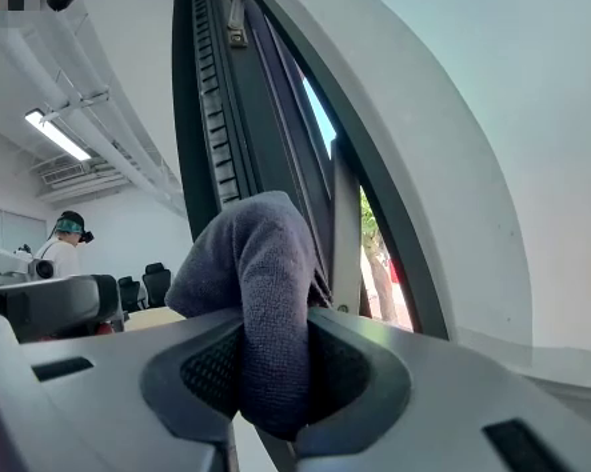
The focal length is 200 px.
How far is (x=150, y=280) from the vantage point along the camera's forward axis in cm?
284.1

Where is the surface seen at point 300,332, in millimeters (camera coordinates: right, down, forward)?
(3, 44, 90)

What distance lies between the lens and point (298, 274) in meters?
0.098

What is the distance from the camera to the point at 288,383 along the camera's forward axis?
81 millimetres

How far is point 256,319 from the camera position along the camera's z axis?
0.087 metres

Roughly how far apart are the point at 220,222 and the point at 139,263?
4.048 m

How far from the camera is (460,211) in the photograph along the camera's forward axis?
154mm

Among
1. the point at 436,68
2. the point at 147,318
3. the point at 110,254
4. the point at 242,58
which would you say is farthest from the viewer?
the point at 110,254

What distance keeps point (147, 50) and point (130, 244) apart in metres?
3.744

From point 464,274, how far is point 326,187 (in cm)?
16.8

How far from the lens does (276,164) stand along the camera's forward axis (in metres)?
0.163

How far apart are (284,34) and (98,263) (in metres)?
4.568

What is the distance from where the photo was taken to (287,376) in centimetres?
8.2

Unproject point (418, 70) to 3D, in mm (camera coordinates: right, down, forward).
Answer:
(110, -139, 125)

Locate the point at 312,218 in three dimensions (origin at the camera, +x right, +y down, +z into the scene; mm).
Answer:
(18, -18, 203)

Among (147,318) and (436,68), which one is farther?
(147,318)

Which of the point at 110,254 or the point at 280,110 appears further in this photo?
the point at 110,254

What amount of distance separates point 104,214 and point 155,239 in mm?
1224

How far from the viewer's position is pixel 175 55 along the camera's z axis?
0.149 meters

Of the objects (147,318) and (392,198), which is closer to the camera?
(392,198)

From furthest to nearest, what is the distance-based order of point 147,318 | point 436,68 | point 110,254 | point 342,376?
point 110,254, point 147,318, point 436,68, point 342,376

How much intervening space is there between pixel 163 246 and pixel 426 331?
386.1cm

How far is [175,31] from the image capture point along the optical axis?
147 mm
